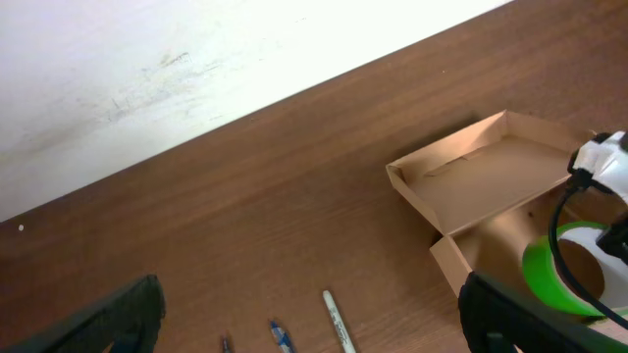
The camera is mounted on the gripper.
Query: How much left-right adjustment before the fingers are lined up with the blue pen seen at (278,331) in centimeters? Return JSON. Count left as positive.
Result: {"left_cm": 5.0}
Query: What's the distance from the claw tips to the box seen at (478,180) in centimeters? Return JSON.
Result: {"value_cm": 38.0}
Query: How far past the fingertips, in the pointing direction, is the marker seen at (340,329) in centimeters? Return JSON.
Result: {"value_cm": 22.0}
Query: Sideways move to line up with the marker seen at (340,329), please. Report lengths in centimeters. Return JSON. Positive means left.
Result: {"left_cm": -3.5}
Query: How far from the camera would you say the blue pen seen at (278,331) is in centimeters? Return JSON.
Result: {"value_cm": 43.5}
